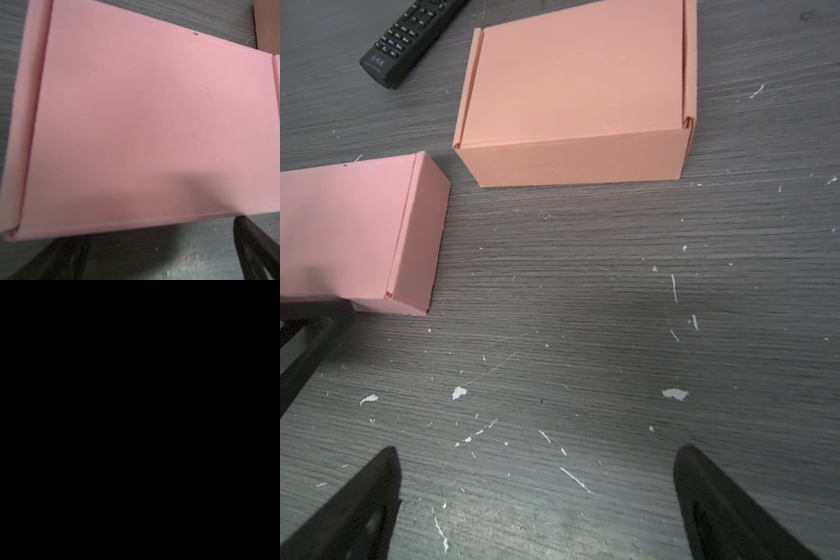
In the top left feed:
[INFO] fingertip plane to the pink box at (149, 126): 1.5cm.
